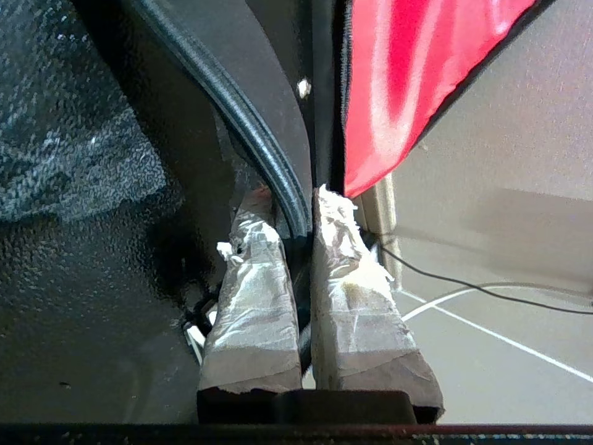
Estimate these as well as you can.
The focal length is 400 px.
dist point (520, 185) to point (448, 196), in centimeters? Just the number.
7.8

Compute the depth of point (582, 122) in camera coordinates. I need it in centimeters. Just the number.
32.4

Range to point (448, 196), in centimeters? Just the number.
46.6

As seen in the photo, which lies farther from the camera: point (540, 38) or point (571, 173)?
point (571, 173)

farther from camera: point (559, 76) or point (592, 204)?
point (592, 204)

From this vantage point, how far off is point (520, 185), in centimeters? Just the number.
40.2

